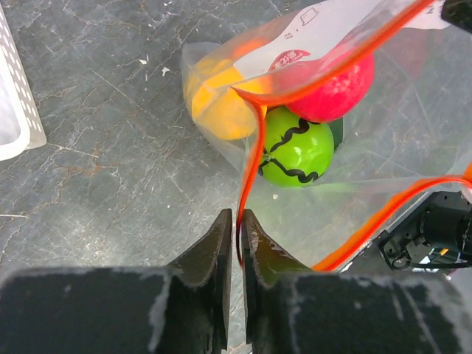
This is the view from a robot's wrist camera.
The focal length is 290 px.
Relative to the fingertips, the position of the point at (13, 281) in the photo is lower.
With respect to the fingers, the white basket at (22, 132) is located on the left.
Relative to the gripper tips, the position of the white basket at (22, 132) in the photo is higher.
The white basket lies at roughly 21.3 centimeters from the camera.
